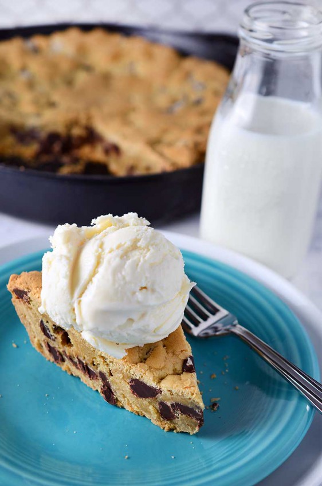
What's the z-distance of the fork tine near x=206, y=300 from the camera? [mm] 511
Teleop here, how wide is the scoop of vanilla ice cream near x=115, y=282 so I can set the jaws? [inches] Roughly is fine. 3
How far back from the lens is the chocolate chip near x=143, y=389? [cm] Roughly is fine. 44
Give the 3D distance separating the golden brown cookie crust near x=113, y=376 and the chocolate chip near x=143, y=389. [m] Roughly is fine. 0.02
